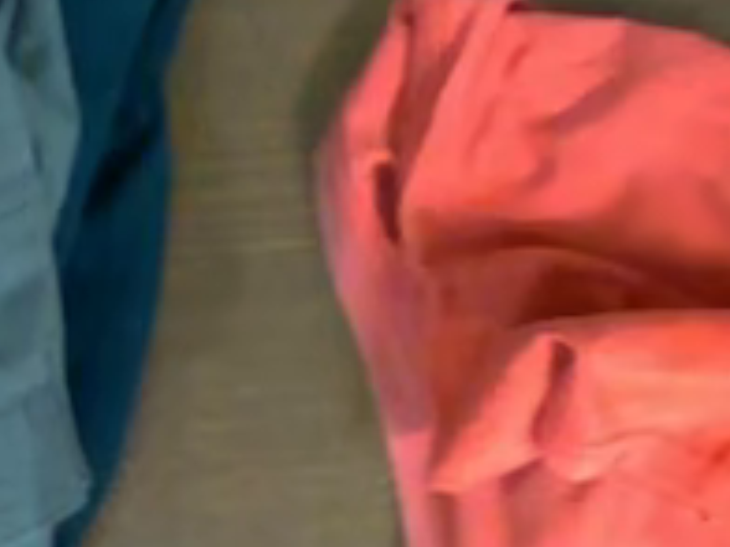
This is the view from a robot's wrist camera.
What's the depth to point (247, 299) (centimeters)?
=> 43.7
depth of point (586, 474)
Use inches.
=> 15.6
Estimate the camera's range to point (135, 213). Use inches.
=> 16.8
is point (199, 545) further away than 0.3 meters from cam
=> Yes
